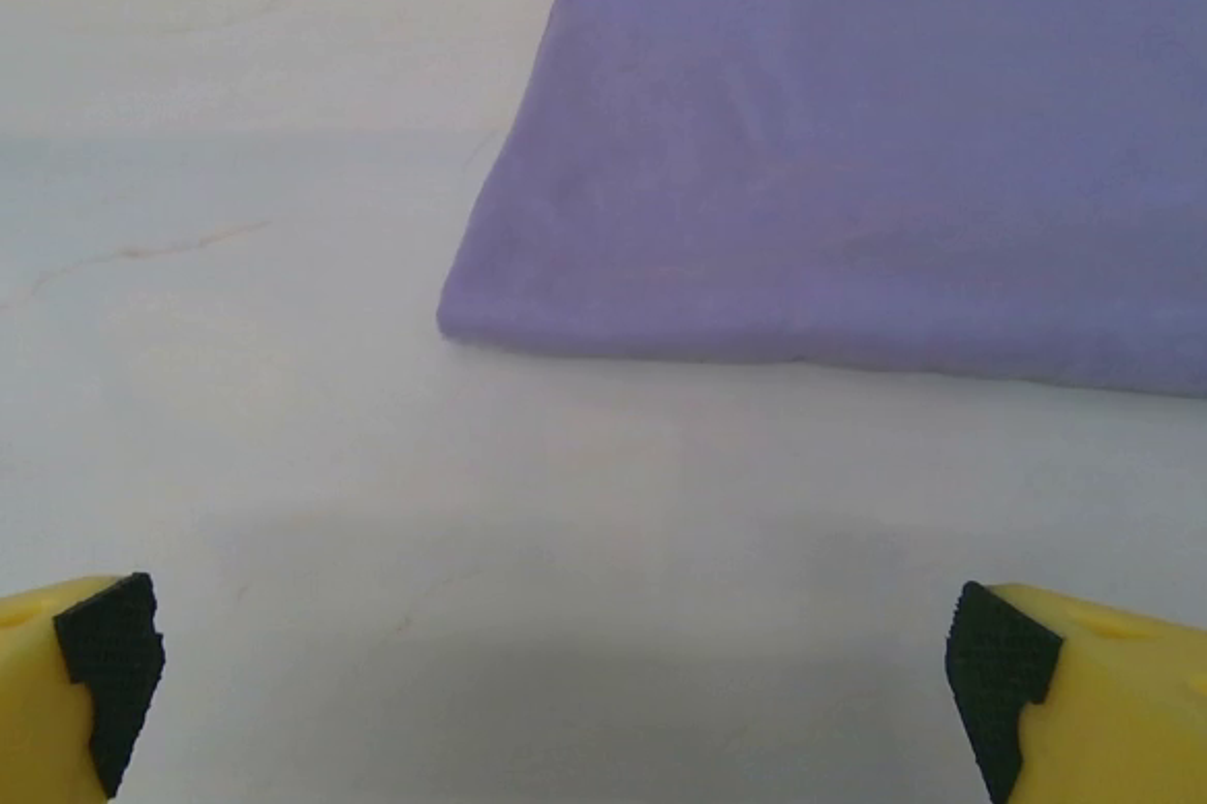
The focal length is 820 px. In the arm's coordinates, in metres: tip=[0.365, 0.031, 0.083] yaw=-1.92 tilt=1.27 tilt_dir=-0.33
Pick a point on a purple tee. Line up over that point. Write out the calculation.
Purple tee: pixel (856, 170)
Spot straight below the gripper: (570, 801)
Offset right in the image ≈ 0.091 m
Offset up in the image ≈ 0.173 m
Image right, in the arm's axes = (cos(yaw), sin(yaw)) = (cos(-1.92), sin(-1.92)) = (-0.342, -0.940)
Image up, in the arm's axes = (-sin(yaw), cos(yaw)) = (0.940, -0.342)
Move = offset right × image right + offset up × image up = 0.091 × (-0.342, -0.940) + 0.173 × (0.940, -0.342) = (0.131, -0.145) m
Target = tip + move = (0.365, 0.031) + (0.131, -0.145) = (0.496, -0.114) m
Distance to move = √(0.131² + (-0.145)²) = 0.195 m
Lined up to begin with (within 0.02 m)? 0.195 ≥ 0.02, so no
